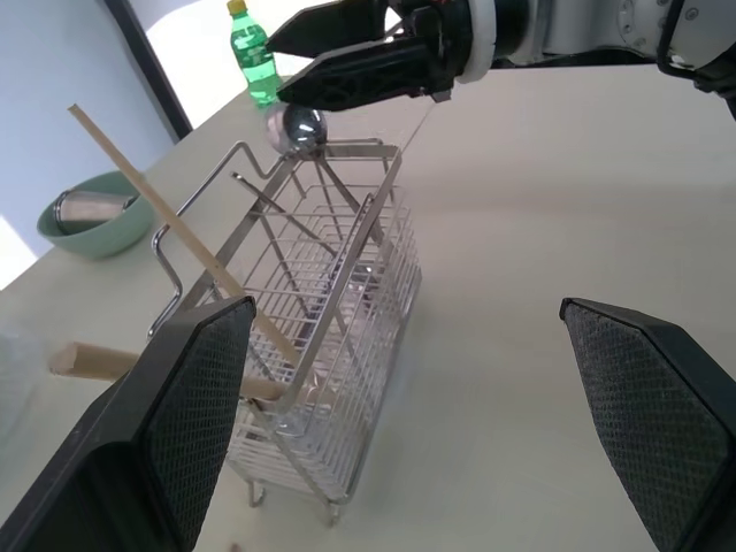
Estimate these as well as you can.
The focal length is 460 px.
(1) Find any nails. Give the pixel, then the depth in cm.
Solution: I can't tell, because I don't see any nails.
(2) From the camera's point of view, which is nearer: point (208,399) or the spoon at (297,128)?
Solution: Point (208,399)
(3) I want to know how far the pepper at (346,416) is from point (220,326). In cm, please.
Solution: I don't see any pepper in this image.
